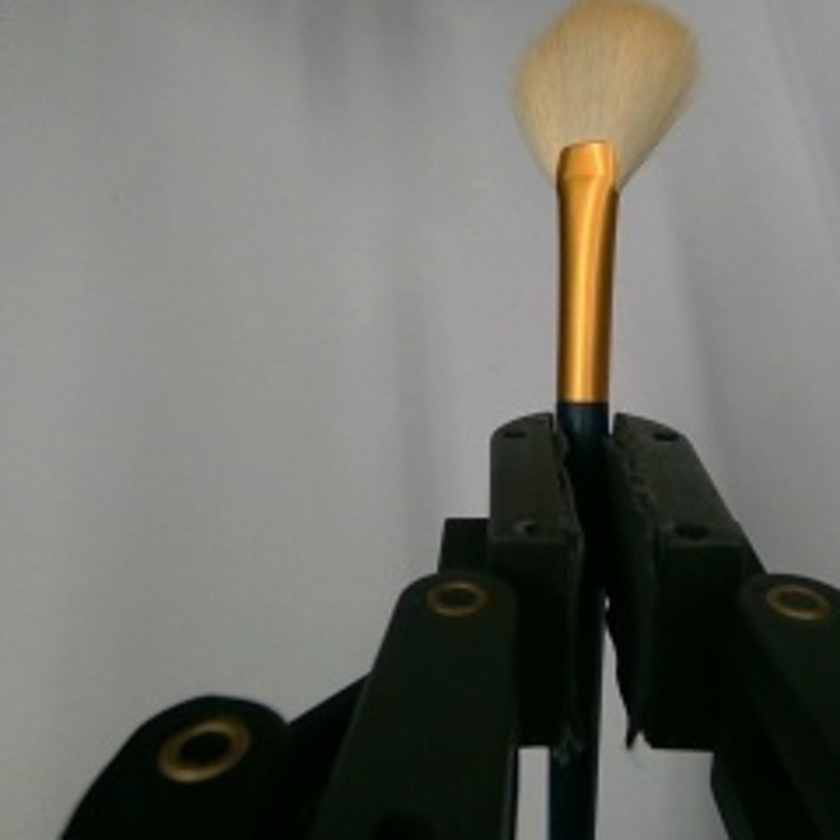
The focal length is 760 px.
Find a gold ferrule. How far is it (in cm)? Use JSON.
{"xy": [586, 162], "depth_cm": 8.5}
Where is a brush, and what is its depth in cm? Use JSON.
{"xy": [607, 75], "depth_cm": 8.3}
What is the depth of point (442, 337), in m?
0.21
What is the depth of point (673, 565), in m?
0.07
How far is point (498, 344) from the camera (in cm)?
20.5
